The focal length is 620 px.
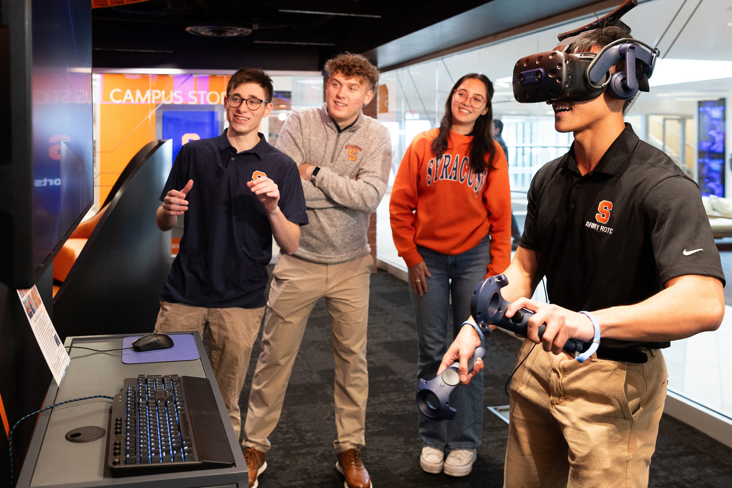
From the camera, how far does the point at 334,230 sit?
2494 millimetres

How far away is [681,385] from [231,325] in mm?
2488

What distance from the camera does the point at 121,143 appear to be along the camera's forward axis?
7.61m

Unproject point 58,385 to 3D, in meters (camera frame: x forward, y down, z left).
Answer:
(1.46, 0.34, 0.73)

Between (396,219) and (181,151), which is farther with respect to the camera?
(396,219)

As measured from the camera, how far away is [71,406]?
135cm

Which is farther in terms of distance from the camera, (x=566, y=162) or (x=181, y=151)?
(x=181, y=151)

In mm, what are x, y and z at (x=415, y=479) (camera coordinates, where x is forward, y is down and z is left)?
(2562, 982, -207)

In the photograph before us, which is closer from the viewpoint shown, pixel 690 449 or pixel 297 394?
pixel 690 449

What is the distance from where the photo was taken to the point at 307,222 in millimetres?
2279

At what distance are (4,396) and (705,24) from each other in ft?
10.5

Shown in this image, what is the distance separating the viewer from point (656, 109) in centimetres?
326

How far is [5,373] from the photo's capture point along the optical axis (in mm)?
1367

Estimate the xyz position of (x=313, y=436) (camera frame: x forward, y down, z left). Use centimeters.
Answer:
(296, 93, 25)

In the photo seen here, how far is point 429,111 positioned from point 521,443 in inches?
204

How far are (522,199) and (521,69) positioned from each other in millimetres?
3561

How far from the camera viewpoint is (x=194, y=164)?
7.32ft

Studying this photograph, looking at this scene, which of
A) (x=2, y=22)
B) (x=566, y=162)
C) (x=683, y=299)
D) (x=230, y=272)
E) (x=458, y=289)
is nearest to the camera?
(x=2, y=22)

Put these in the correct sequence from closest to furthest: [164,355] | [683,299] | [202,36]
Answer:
[683,299] < [164,355] < [202,36]

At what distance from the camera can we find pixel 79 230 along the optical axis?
165 inches

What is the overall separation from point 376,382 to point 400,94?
404 cm

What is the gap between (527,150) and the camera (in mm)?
4520

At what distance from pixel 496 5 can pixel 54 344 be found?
3272 mm
